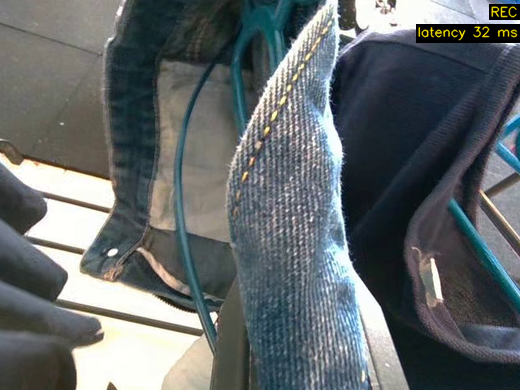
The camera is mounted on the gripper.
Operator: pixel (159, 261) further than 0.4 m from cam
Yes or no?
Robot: No
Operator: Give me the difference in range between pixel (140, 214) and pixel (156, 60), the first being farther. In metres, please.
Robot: by 0.038 m
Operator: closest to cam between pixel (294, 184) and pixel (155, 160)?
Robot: Pixel (294, 184) is nearer.
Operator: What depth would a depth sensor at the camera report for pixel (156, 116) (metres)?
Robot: Depth: 0.187 m.
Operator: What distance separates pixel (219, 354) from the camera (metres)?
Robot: The depth is 0.061 m.
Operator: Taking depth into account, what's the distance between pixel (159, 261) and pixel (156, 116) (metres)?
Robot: Roughly 0.080 m in a straight line.
